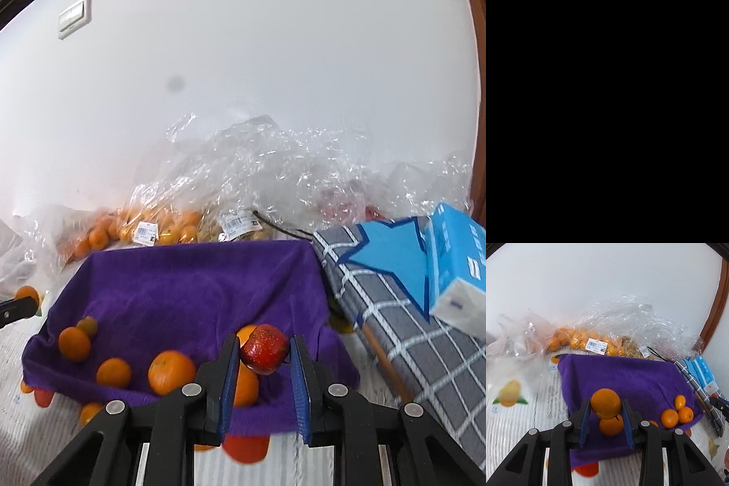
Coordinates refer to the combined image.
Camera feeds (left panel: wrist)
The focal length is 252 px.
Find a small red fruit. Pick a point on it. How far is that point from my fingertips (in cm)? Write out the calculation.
Where the fingertips would meet: at (266, 347), depth ≈ 12.9 cm
Small red fruit: at (265, 349), depth ≈ 11.3 cm
Ahead = object depth - fingertip depth = 11.3 - 12.9 = -1.6 cm
Right of the fingertips ≈ 0.0 cm
Down from the fingertips ≈ -0.4 cm
Total distance = √(ahead² + right² + down²) = √((-1.6)² + 0.0² + (-0.4)²) = 1.6 cm
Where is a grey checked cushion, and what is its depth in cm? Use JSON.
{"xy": [443, 351], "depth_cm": 17.1}
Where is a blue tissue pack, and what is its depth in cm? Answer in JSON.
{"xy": [464, 274], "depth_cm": 17.0}
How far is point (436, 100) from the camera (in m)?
0.287
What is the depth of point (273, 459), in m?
0.154
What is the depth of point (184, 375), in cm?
18.4
